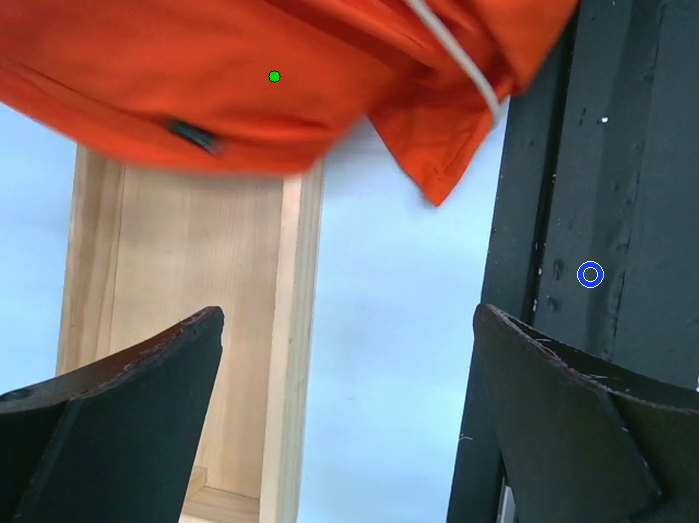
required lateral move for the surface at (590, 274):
right
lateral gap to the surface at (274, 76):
left 5 cm
